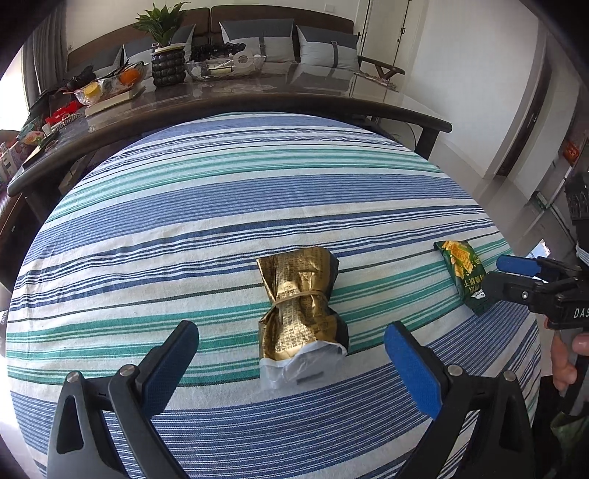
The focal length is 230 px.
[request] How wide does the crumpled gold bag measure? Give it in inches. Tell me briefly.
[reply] Approximately 1.7 in.
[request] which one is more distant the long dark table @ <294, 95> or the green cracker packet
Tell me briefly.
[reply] Probably the long dark table.
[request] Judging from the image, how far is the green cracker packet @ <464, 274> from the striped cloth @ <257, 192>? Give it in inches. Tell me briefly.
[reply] Somewhere around 8.5 in.
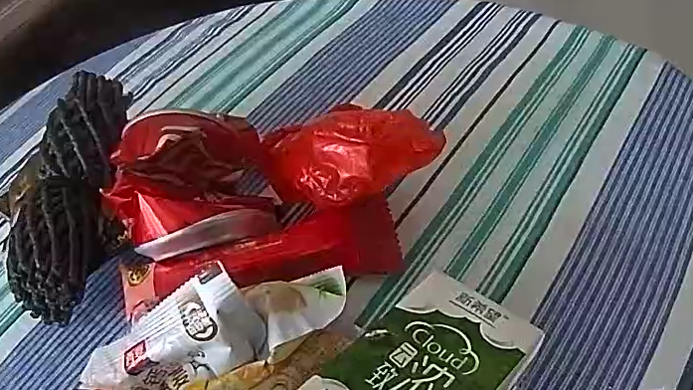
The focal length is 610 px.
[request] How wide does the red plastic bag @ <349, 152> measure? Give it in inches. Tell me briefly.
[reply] Approximately 1.5 in.
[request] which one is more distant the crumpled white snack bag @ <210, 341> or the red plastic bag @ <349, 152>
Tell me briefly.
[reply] Probably the red plastic bag.
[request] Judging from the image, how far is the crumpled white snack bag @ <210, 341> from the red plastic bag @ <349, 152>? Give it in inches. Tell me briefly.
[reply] Somewhere around 3.4 in.
